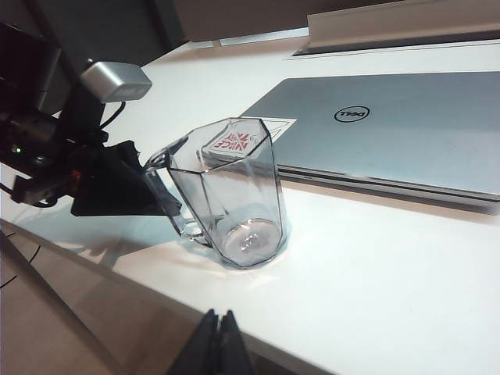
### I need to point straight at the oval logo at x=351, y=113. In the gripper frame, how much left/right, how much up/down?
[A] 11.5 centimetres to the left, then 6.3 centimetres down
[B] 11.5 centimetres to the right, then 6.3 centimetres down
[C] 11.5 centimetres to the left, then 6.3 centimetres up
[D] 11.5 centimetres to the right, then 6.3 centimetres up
[B] 11.5 centimetres to the right, then 6.3 centimetres down

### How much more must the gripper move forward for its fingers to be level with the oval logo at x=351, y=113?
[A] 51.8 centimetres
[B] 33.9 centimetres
[B] 33.9 centimetres

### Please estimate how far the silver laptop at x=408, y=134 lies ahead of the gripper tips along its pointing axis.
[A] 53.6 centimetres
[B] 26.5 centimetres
[B] 26.5 centimetres

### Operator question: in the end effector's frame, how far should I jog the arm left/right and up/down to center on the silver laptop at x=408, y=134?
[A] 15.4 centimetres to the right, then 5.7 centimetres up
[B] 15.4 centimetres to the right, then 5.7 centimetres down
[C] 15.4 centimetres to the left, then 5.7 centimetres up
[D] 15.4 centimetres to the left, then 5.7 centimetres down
[B] 15.4 centimetres to the right, then 5.7 centimetres down

